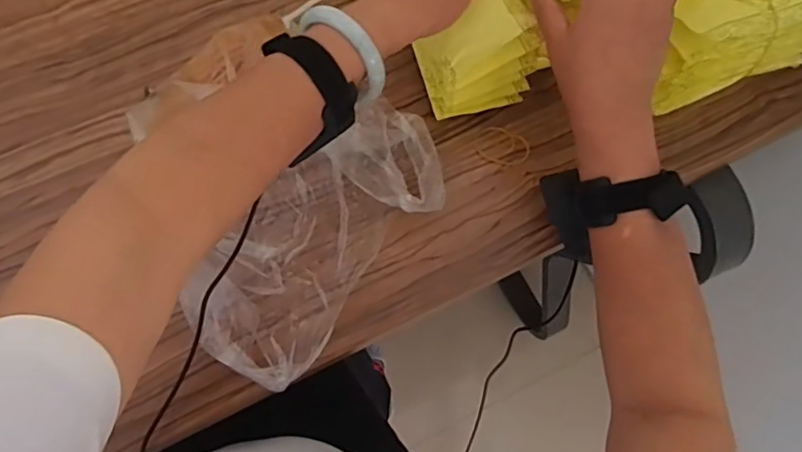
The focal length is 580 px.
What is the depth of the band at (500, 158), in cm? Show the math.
Endpoints: (476, 147), (530, 147)
True span ≈ 5.0 cm
Apparent span = 530 - 476 = 54 px
Distance = focal length · true span / apparent span = 580 · 5.0 / 54 = 53.7 cm
